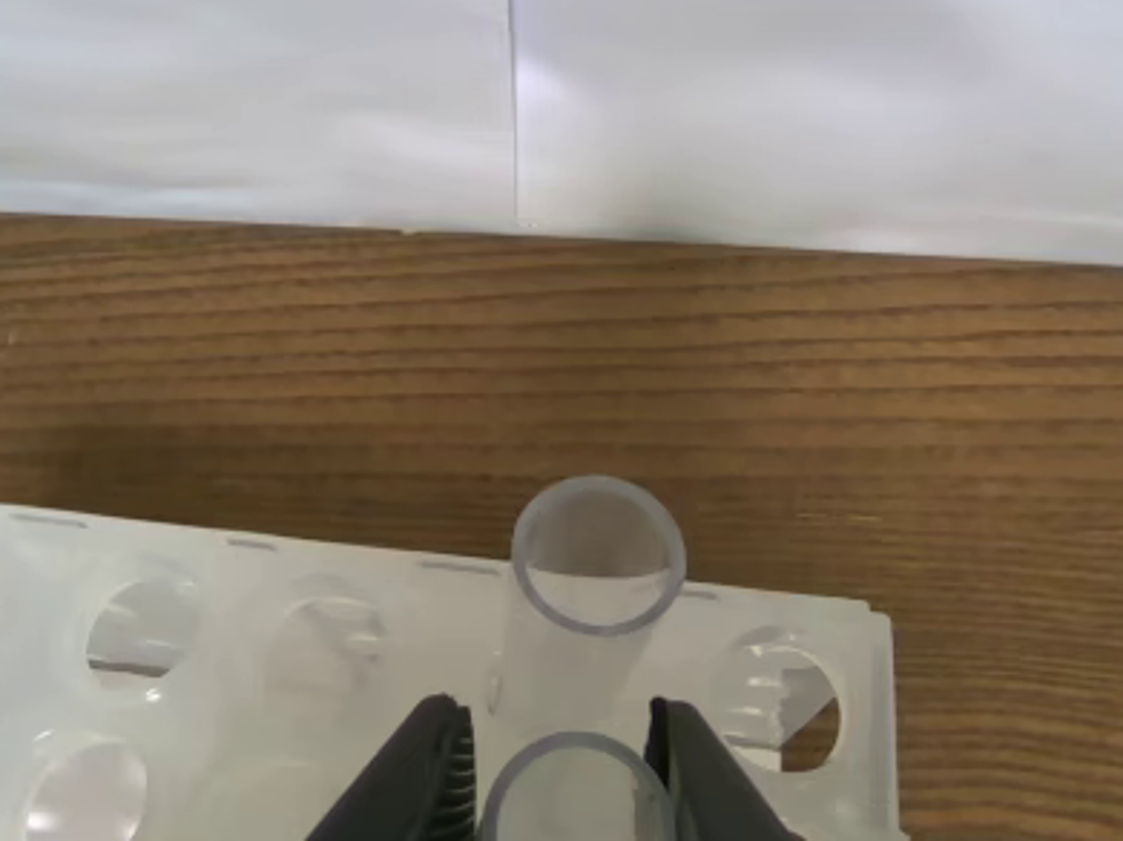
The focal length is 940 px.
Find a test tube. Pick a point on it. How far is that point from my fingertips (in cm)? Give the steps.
Where the fingertips would meet: at (558, 754), depth ~ 9.9 cm
Test tube: at (575, 836), depth ~ 8.0 cm
Forward = object depth - fingertip depth = 8.0 - 9.9 = -1.9 cm
Right of the fingertips ~ 0.1 cm
Down from the fingertips ~ 0.1 cm
Total distance = sqrt(forward**2 + right**2 + down**2) = sqrt((-1.9)**2 + 0.1**2 + 0.1**2) = 1.9 cm
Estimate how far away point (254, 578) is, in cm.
13.1
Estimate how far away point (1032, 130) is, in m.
0.242
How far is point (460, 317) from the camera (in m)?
0.267
